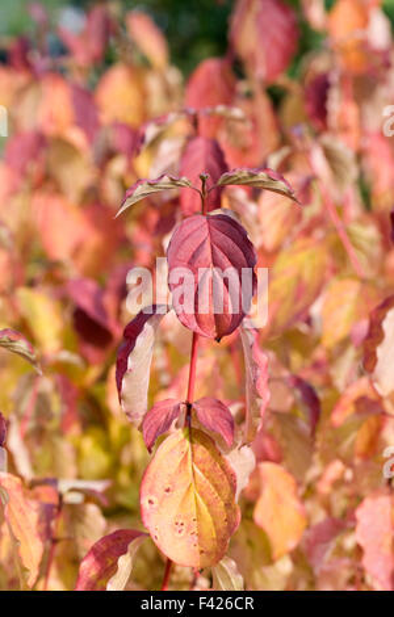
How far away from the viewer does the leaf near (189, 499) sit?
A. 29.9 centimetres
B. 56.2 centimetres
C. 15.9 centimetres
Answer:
B
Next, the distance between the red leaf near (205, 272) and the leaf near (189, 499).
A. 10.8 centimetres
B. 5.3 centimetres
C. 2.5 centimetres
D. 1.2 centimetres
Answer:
A
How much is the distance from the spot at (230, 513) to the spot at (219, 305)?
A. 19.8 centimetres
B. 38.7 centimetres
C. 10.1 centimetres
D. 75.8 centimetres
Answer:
C
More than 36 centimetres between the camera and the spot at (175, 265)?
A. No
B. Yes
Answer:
B
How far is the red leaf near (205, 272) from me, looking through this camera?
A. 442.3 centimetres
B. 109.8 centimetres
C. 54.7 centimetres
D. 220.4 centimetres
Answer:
C
